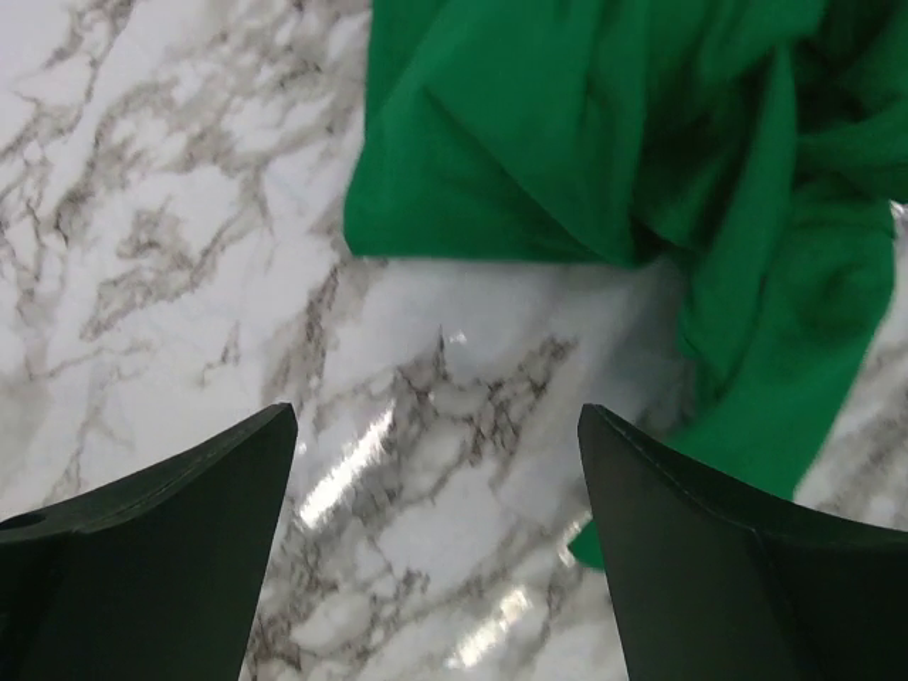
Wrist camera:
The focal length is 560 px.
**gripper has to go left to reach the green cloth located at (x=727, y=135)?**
nope

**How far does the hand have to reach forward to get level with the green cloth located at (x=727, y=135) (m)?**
0.067

